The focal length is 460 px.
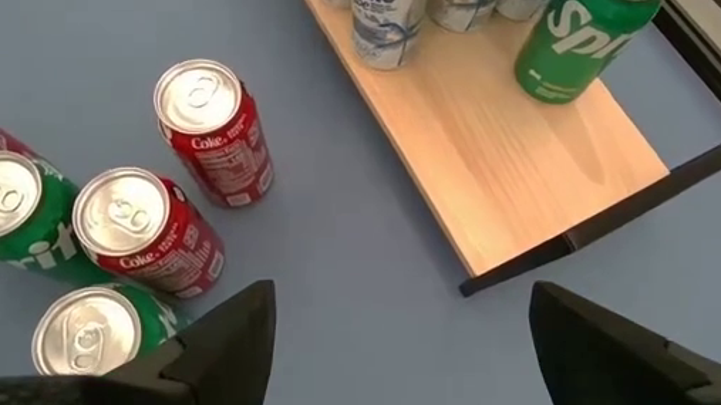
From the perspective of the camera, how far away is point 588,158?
38.6 cm

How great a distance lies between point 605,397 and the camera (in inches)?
2.96

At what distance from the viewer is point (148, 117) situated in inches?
16.67

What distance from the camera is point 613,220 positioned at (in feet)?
0.74

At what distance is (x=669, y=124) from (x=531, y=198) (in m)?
0.20

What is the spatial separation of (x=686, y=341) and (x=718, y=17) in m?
0.35

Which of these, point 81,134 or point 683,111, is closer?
point 81,134

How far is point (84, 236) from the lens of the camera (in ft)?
0.87

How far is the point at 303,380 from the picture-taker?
1.157ft

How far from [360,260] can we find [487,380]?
140mm

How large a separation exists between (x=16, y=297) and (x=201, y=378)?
38.7cm

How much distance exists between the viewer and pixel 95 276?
342 millimetres

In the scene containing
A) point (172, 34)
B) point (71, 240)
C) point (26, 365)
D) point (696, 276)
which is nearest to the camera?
point (71, 240)

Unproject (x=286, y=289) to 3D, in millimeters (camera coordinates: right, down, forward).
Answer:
(-61, 71, 378)

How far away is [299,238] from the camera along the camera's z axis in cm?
39.4

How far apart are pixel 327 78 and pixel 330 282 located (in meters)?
0.20

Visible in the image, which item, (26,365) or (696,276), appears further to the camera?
(696,276)

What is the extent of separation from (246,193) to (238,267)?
0.205 ft

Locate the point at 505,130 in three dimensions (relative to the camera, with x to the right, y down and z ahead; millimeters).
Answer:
(123, -61, 393)

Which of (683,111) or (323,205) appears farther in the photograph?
(683,111)

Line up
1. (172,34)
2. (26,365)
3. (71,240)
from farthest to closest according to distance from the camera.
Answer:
(172,34) > (26,365) > (71,240)

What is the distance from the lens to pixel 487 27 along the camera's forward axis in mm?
427

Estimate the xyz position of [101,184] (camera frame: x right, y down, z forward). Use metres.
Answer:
(-0.154, -0.011, 0.276)
